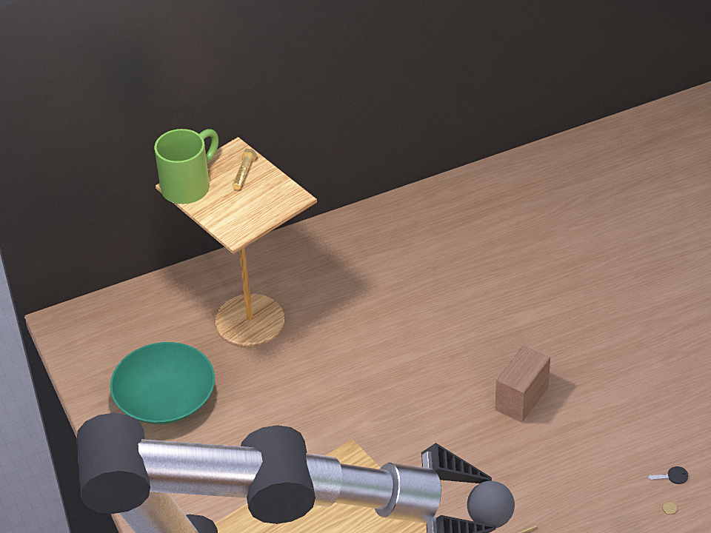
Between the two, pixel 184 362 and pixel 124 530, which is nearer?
pixel 124 530

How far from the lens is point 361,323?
266.7 centimetres

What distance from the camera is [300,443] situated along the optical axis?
2.107 m

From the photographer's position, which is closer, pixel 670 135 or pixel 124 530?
pixel 124 530

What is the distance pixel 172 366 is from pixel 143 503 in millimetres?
547

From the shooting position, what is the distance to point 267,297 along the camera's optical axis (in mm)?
2698

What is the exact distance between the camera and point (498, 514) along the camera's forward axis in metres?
2.208

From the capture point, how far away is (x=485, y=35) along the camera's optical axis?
272.2 centimetres

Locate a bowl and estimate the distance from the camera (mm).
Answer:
(162, 383), 2594 mm

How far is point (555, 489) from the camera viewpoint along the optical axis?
2.446 m

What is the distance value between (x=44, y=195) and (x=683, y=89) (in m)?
1.096

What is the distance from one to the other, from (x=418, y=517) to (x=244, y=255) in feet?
1.850

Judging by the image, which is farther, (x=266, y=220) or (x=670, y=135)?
(x=670, y=135)

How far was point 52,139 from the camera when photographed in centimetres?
249.8

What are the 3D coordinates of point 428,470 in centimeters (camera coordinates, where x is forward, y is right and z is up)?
(218.1, 8.8, -24.6)

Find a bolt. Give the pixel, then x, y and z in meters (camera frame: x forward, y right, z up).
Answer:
(244,166), at (2.498, -0.153, 0.138)

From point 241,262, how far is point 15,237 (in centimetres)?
32.6

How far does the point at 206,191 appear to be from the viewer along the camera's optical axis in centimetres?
248.1

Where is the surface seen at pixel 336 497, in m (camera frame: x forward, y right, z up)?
(2.111, -0.022, -0.269)
